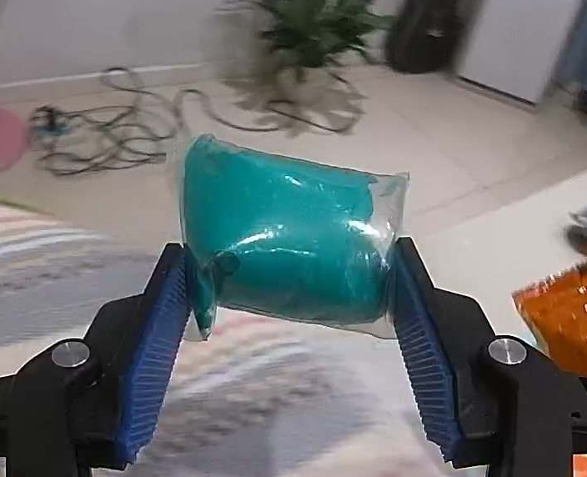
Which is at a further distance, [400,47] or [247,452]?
[400,47]

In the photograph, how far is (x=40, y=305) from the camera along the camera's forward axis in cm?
29.1

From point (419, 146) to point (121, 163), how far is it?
108.2cm

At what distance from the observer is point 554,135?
2.18 metres

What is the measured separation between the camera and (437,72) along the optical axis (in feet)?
7.88

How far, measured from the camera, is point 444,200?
5.475 ft

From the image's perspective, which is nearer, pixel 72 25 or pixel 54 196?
pixel 54 196

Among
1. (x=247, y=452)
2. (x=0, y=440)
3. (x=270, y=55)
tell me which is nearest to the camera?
(x=0, y=440)

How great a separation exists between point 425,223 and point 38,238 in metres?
1.37

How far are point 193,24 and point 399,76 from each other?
1030 mm

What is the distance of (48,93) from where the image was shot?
1.59 m

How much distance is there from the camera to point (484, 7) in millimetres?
2084

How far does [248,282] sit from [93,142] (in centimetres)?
153.9

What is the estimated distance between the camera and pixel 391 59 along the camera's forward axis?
229.3 cm

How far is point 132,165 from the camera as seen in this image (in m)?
1.47

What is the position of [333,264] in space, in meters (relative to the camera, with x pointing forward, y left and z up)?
(0.113, -0.009, -0.006)

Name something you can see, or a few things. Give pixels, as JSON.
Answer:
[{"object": "clear shiny plastic pouch", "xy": [293, 244]}]

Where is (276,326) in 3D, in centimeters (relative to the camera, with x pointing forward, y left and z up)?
(32.7, 1.1, -5.7)
